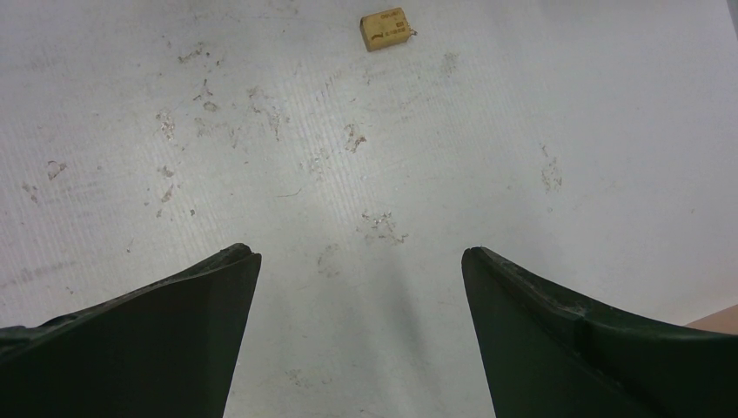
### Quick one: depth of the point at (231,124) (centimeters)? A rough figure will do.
27 cm

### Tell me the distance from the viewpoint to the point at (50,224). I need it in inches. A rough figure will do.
10 in

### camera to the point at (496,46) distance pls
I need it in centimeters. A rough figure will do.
30 cm

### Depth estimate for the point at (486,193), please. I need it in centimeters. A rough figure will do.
30 cm

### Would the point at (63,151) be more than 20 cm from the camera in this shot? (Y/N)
Y

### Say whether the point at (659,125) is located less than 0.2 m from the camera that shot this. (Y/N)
N

